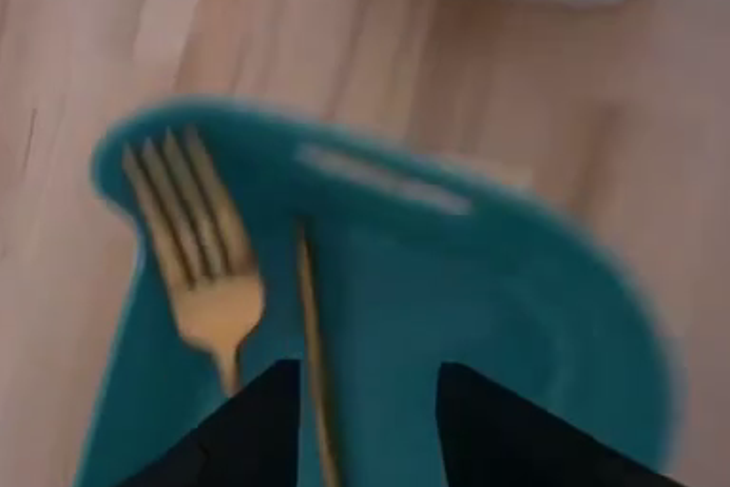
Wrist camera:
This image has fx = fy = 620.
Query: Is the gripper pointing at the gold fork near (192, 248) tightly enough, meaning within 3 centimetres?
Result: no
Query: Distance, please: fingertips to the thin gold handle near (320, 370). No need to be exact. Use a full sentence.
Result: Measured at the fingertips, my distance to the thin gold handle near (320, 370) is 10 centimetres.
Query: What is the remaining forward travel for the fingers to reach the gold fork near (192, 248)? No need to be exact. Use a full sentence.
Result: The gold fork near (192, 248) lies ahead of the gripper tips, along the gripper axis, by 6 centimetres.
